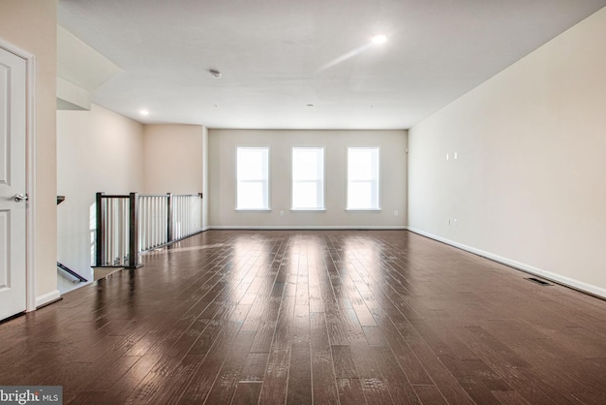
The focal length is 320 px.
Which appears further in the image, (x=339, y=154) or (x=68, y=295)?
(x=339, y=154)

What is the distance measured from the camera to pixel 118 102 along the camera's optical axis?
6.20 m

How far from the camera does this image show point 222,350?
6.28 feet

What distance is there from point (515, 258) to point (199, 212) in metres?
6.88

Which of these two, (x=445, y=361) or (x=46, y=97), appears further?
(x=46, y=97)

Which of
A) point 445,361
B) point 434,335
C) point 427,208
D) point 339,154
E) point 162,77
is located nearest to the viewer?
point 445,361

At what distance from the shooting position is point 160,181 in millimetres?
8351

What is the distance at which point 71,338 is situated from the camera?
2.08 metres

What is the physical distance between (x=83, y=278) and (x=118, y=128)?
334 cm

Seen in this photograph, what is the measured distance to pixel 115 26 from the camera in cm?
336

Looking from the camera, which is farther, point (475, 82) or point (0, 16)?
point (475, 82)

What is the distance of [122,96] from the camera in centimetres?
581

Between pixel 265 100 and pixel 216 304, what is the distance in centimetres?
425

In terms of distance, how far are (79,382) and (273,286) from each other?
6.20 ft

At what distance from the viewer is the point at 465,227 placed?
18.2ft

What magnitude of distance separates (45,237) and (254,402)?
2.45 meters

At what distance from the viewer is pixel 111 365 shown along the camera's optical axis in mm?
1738

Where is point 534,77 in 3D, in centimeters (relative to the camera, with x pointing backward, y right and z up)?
(-383, 283, 152)

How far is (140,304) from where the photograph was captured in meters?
2.77

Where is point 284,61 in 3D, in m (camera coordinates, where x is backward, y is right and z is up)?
(-4.16, -0.25, 1.86)

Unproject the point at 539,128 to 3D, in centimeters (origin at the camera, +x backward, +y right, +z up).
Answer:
(-377, 284, 89)

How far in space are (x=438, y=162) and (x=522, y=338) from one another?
512cm

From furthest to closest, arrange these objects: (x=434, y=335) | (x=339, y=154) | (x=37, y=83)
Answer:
(x=339, y=154)
(x=37, y=83)
(x=434, y=335)
